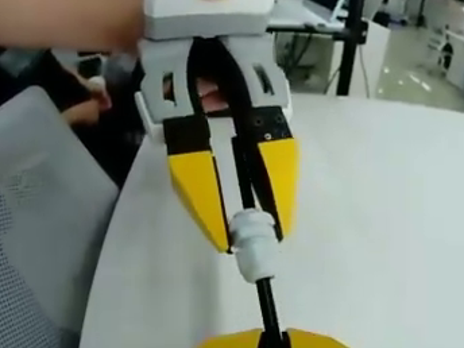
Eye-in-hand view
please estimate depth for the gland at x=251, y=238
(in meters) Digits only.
0.120

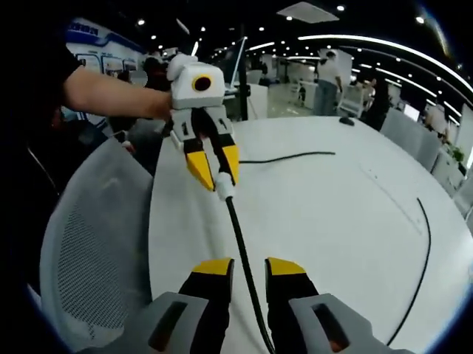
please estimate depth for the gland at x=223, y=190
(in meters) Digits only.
0.166

